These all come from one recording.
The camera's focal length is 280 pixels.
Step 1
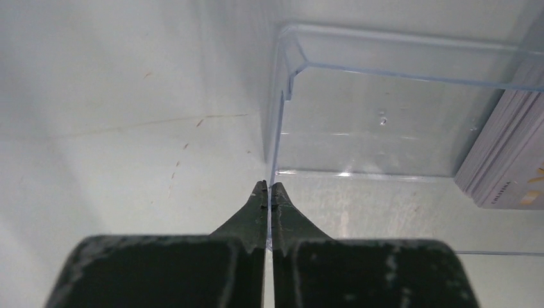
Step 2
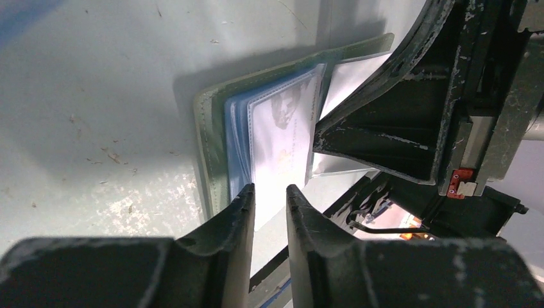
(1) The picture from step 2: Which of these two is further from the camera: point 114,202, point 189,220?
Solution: point 189,220
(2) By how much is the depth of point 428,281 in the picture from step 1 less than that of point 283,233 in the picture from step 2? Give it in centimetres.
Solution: 22.5
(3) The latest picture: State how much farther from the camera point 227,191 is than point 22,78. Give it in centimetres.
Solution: 8.8
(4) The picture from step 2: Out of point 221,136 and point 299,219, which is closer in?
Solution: point 299,219
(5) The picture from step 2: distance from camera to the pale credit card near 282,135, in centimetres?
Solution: 15.9
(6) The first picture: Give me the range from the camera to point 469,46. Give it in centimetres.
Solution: 14.5
